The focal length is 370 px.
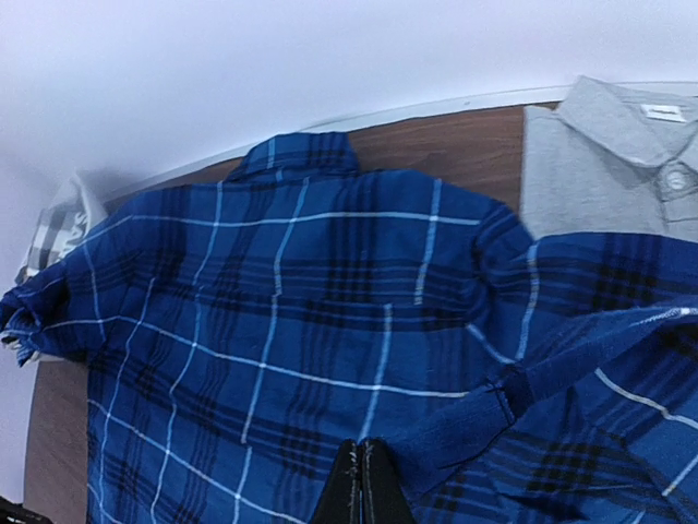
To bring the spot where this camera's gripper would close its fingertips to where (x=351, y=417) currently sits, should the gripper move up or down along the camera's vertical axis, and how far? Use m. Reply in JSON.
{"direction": "down", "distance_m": 0.055}

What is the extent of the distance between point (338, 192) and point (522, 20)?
22.0cm

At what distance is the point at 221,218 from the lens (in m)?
0.39

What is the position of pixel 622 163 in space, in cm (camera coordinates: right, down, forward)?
(18.3, -6.6, 20.1)

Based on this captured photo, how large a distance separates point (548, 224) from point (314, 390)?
7.95 inches

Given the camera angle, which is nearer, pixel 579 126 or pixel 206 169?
pixel 579 126

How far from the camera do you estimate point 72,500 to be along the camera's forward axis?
1.169 feet

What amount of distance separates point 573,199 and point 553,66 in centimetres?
16.2

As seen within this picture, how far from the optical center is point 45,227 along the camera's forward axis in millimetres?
489

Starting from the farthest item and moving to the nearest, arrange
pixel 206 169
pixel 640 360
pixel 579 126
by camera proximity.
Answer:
pixel 206 169 → pixel 579 126 → pixel 640 360

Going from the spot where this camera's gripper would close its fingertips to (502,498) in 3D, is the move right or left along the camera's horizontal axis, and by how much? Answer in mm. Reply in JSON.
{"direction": "right", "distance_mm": 85}

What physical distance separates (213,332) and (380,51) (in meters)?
0.31

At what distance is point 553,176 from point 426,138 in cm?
13.5

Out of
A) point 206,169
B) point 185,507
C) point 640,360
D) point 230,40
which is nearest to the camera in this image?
point 640,360

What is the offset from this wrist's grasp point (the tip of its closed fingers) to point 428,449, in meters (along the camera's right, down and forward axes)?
(0.019, -0.001, 0.002)

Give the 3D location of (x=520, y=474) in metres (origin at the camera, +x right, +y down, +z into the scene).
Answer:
(0.097, 0.125, 0.176)

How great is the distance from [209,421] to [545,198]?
12.93 inches

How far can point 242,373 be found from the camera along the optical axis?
0.30 metres

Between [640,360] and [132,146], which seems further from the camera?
[132,146]

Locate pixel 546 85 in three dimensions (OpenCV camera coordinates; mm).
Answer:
(187, -169, 299)

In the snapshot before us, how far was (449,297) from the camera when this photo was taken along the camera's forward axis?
246 mm

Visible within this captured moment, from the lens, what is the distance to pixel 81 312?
1.201ft

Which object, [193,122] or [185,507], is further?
[193,122]

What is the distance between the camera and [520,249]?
0.22 meters

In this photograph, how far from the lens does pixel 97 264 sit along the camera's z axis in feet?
1.25

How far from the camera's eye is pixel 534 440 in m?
0.18

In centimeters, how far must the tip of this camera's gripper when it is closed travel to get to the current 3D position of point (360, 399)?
16.0
